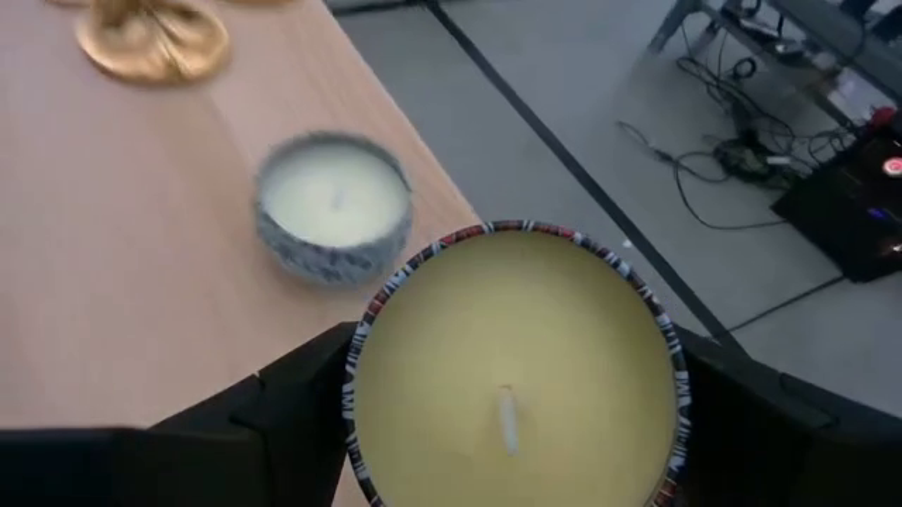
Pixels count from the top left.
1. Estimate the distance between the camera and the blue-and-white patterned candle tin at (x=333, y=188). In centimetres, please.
18.4 cm
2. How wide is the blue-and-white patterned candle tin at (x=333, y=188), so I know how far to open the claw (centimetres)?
5.8 cm
